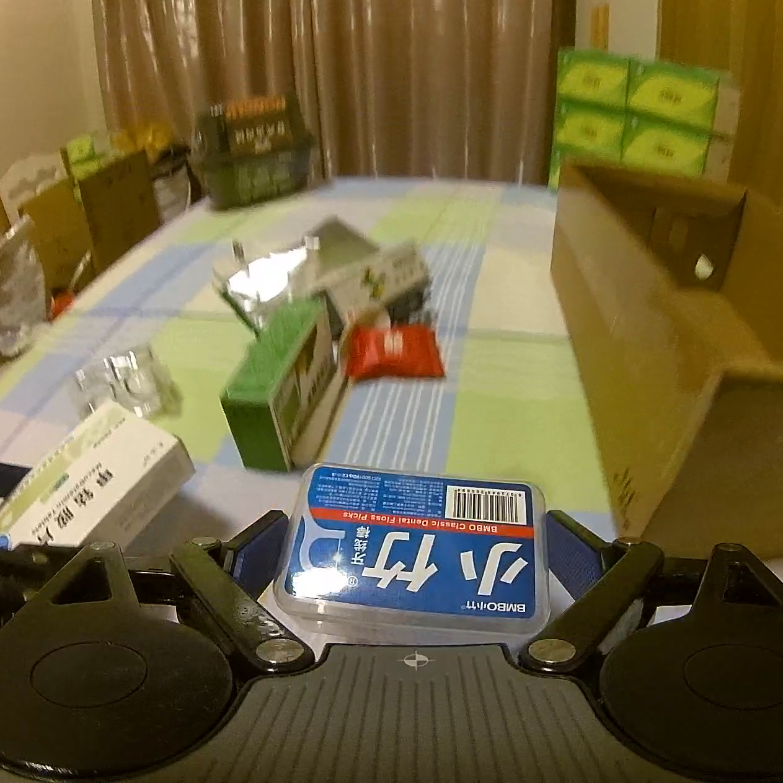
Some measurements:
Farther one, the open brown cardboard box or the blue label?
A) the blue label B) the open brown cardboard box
B
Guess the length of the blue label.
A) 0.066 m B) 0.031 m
A
